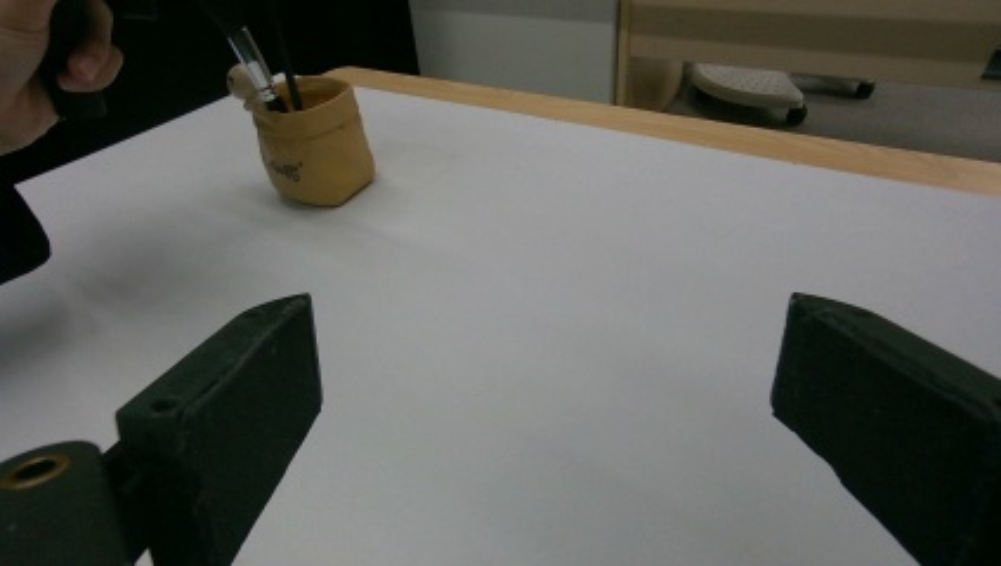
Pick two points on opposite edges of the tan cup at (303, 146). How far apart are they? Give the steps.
Real size ≈ 7.7 cm
Edge pixels: (262, 159), (361, 129)
Apparent size = √((361 - 262)² + (159 - 129)²) = 103 px
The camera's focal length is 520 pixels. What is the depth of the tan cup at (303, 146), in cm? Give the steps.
Distance from the camera = focal length · real size / apparent size = 520 · 7.7 / 103 = 38.9 cm
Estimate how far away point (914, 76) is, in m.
1.144
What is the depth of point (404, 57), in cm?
163.1
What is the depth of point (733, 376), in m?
0.241
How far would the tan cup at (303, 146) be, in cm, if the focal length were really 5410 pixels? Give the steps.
Distance from the camera = focal length · real size / apparent size = 5410 · 7.7 / 103 = 404.4 cm
